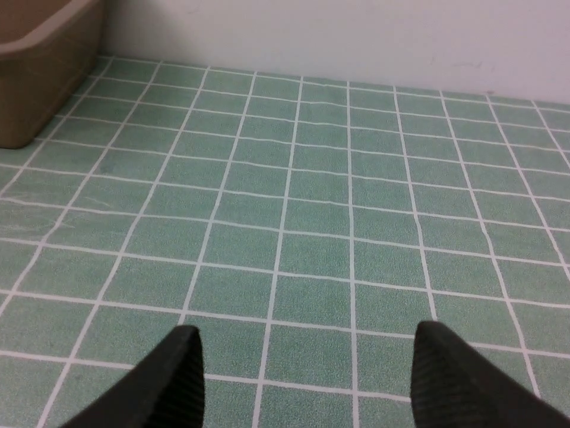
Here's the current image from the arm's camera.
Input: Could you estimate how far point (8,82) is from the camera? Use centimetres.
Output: 36.4cm
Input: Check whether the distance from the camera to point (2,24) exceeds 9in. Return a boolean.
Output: True
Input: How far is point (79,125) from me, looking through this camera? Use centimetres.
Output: 44.8cm
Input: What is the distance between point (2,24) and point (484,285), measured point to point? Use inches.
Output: 19.5in
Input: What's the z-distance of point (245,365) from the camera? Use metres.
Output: 0.278m
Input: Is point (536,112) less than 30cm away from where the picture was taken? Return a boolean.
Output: False
